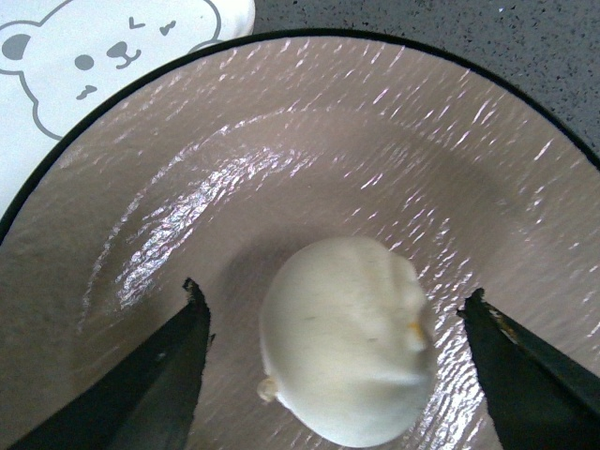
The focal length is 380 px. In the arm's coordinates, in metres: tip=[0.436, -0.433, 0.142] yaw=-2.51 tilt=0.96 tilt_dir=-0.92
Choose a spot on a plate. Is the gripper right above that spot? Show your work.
Plate: at (269, 144)
Where the gripper would land: (331, 309)
Gap right in the picture ~ -0.021 m
Gap up in the picture ~ 0.068 m
Picture right, in the arm's axes = (cos(yaw), sin(yaw)) = (cos(-2.51), sin(-2.51)) = (-0.807, -0.590)
Picture up, in the arm's axes = (-sin(yaw), cos(yaw)) = (0.590, -0.807)
Move = gap right * picture right + gap up * picture up = -0.021 * (-0.807, -0.590) + 0.068 * (0.590, -0.807) = (0.057, -0.042) m
Target = tip + move = (0.436, -0.433) + (0.057, -0.042) = (0.493, -0.475) m
Distance to move = sqrt(0.057**2 + (-0.042)**2) = 0.071 m
Lined up (within 0.02 m)? 0.071 >= 0.02, so no
